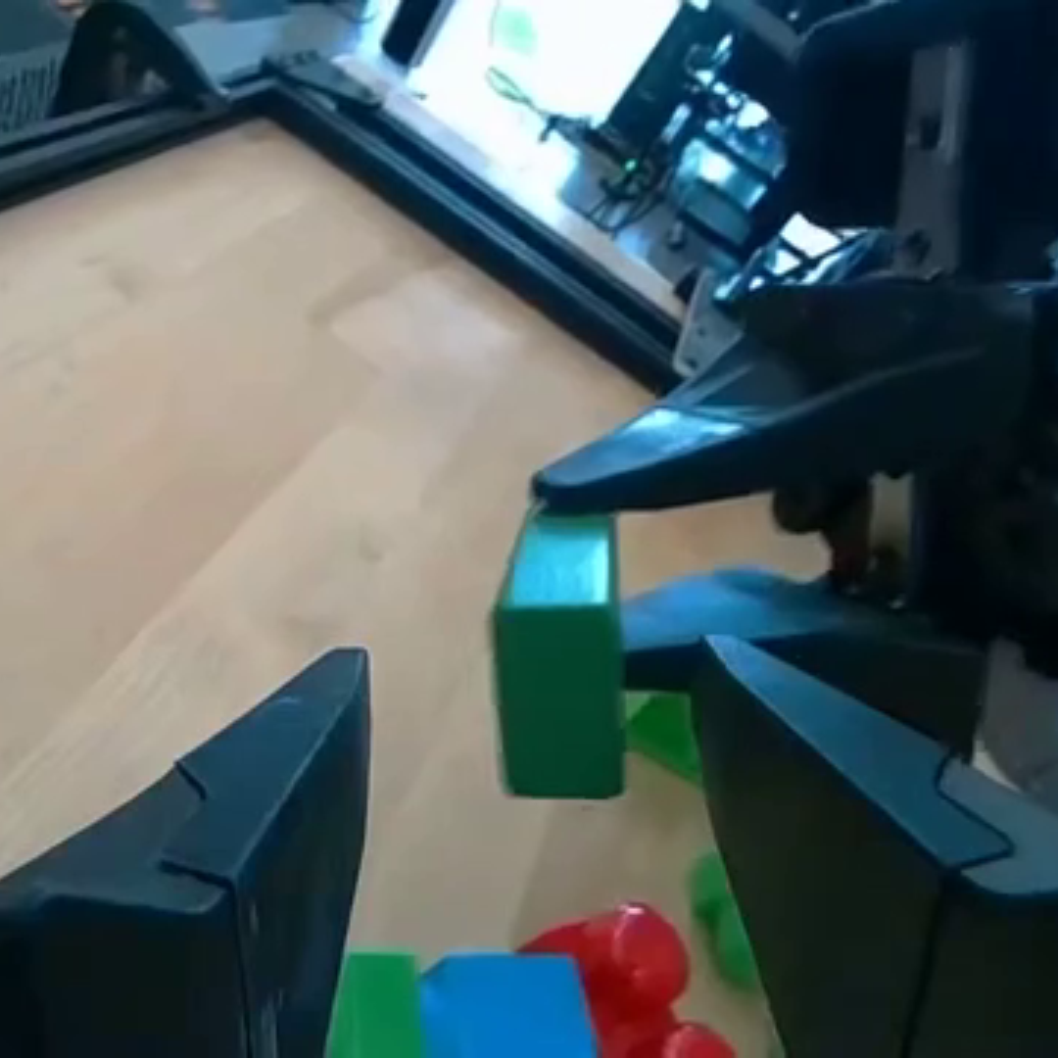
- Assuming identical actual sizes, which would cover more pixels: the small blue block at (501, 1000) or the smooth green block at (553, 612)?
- The smooth green block.
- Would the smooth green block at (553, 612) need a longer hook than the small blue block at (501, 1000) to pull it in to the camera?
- No.
